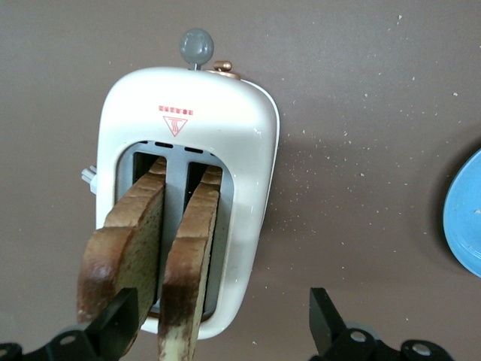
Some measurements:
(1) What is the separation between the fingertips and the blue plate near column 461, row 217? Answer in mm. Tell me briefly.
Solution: Approximately 319 mm.
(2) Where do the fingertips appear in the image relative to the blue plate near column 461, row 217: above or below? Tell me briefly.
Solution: The fingertips appear below the blue plate near column 461, row 217 in the image.
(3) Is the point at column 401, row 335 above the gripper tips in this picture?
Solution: No.
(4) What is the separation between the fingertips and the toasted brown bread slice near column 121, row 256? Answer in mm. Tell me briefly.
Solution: Approximately 61 mm.
